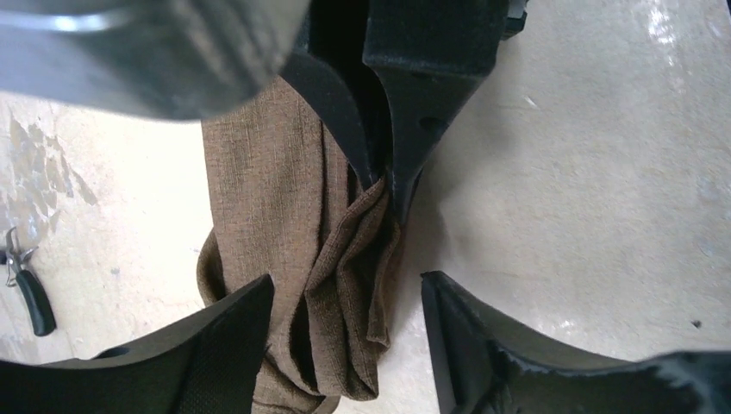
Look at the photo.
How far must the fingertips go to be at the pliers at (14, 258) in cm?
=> 34.5 cm.
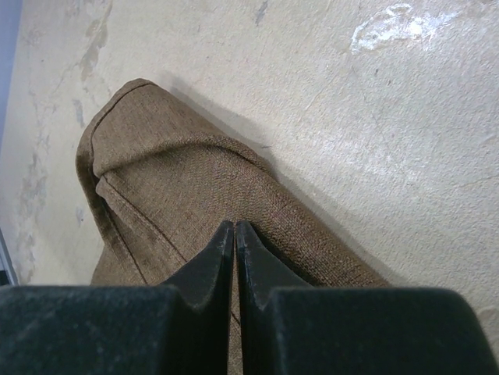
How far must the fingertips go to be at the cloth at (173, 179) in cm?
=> 5.1 cm.
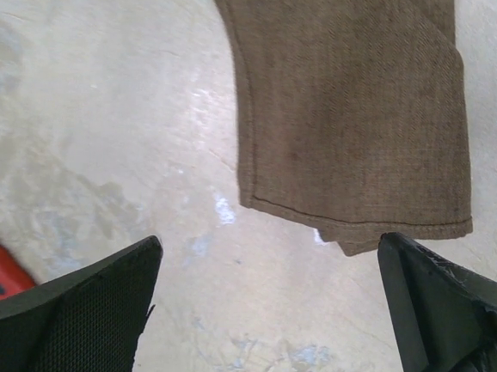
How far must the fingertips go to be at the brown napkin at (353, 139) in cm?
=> 7.9 cm.
